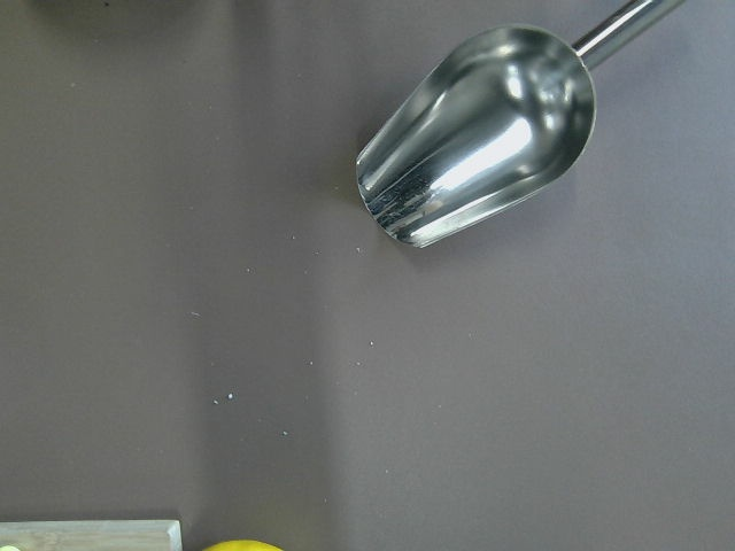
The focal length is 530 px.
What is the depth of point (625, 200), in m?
0.341
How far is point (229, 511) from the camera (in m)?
0.363
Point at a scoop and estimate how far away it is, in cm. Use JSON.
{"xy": [482, 131], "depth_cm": 31.4}
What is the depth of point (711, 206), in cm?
33.9
